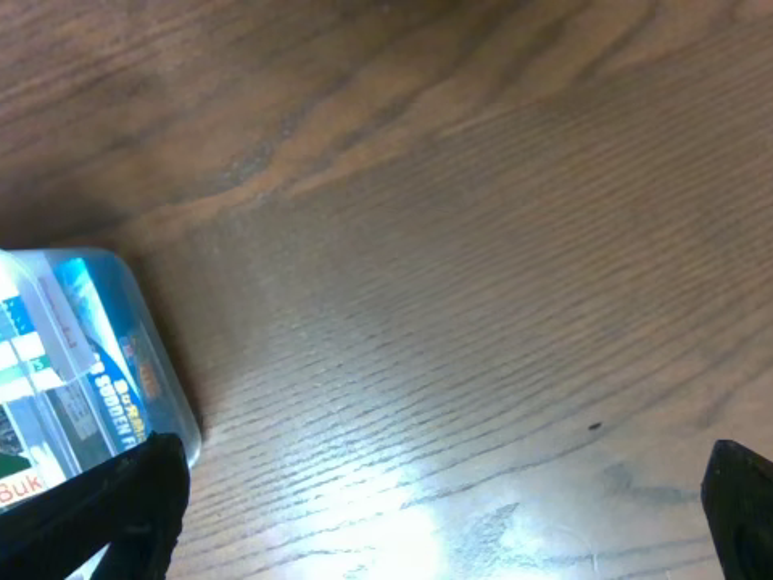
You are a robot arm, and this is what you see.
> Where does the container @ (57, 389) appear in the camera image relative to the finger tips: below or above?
The container @ (57, 389) appears above the finger tips in the camera image.
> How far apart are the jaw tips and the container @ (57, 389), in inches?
7.0 inches away.
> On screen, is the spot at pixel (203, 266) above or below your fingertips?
In the picture, the spot at pixel (203, 266) is above the fingertips.
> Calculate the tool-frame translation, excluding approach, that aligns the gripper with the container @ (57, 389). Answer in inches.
The gripper should go 5.8 inches left and 1.8 inches down.
